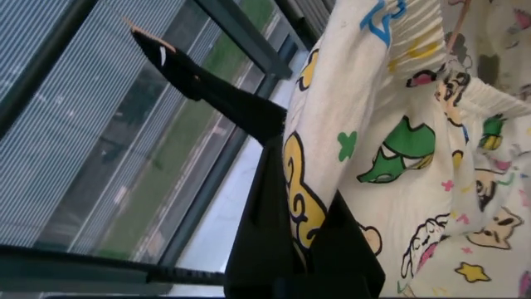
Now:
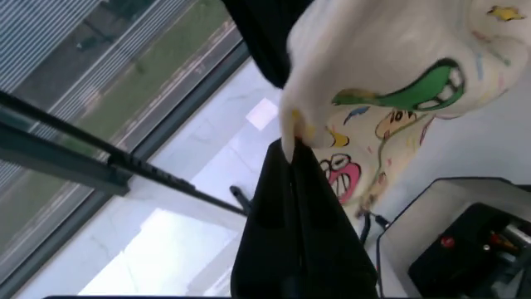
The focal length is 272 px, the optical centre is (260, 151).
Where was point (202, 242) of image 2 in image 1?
out of view
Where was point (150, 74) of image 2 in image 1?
[168, 160]
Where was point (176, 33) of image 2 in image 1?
[182, 119]
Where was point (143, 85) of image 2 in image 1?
[164, 171]
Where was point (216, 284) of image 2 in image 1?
out of view
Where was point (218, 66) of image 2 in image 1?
[226, 135]
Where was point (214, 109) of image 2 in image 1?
[232, 175]
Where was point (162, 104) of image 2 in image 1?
[184, 183]
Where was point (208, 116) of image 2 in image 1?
[229, 183]
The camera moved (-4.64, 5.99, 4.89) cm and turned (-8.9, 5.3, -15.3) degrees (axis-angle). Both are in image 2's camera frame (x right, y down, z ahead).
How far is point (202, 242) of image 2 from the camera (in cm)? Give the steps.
Same point in image 1: out of view, so can't triangulate
Estimated depth ≈ 117.5 cm
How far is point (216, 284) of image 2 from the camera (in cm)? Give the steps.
Same point in image 1: out of view, so can't triangulate
Estimated depth ≈ 107.4 cm
